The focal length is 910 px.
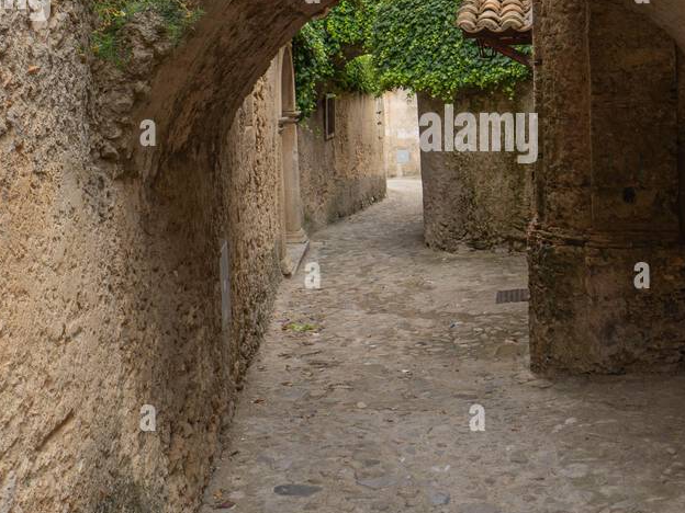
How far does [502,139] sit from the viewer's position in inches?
593

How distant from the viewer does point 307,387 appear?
8206 mm

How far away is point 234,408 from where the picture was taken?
747cm

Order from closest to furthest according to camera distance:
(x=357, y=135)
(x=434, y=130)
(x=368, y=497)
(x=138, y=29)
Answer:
(x=138, y=29)
(x=368, y=497)
(x=434, y=130)
(x=357, y=135)

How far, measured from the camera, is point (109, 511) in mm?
3764

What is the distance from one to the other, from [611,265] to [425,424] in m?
2.18

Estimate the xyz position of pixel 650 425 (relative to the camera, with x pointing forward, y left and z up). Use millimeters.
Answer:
(6673, -2292, -1271)

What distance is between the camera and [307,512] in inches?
225

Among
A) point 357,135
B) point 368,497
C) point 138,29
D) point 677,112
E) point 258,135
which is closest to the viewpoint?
point 138,29

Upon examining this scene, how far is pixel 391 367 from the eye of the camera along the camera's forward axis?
28.5 feet

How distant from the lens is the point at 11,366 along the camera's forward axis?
2.81m

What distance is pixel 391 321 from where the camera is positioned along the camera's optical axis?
10528 millimetres

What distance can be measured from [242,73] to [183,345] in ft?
5.85

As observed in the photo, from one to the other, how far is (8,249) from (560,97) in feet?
19.6

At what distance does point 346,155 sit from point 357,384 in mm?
12853

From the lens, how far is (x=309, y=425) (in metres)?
7.26

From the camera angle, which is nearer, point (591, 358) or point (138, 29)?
point (138, 29)

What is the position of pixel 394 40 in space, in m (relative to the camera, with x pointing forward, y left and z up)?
(16.07, -0.92, 3.86)

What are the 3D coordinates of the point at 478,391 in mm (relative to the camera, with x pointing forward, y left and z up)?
(7868, -1170, -1161)

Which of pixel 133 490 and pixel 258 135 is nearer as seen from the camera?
pixel 133 490

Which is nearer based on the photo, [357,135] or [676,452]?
[676,452]

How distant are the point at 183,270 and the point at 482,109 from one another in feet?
33.7

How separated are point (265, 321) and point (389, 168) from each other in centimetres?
2448
